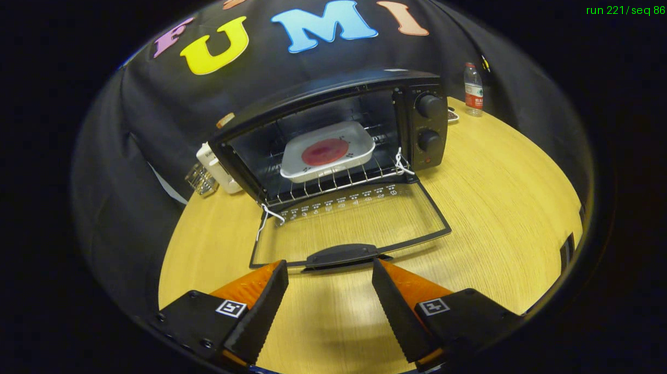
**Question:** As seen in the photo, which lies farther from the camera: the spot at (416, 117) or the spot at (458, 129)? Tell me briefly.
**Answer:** Looks like the spot at (458, 129).

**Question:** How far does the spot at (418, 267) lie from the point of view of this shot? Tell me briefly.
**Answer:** Around 177 mm.

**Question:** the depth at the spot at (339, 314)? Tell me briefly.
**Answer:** It's 159 mm away.

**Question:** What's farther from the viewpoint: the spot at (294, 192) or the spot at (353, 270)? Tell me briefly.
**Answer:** The spot at (294, 192).

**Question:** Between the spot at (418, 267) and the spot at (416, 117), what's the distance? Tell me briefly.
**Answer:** I'd say 212 mm.

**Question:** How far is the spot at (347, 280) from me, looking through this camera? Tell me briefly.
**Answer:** Somewhere near 191 mm.

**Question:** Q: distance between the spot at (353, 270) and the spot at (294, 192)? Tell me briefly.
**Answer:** I'd say 164 mm.

